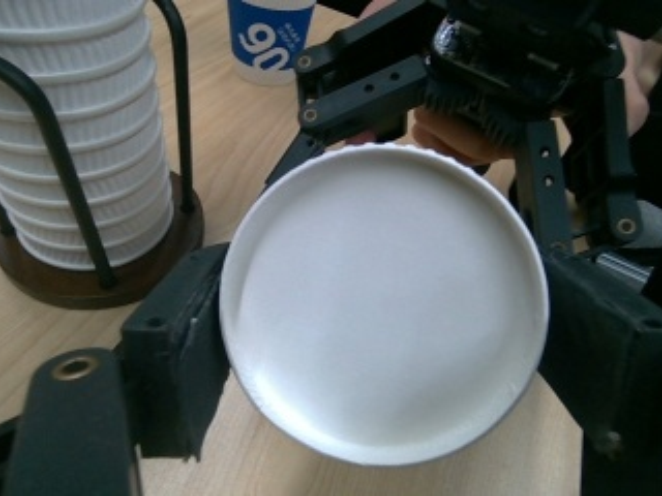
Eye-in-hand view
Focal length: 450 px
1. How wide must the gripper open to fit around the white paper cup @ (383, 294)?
5.7 cm
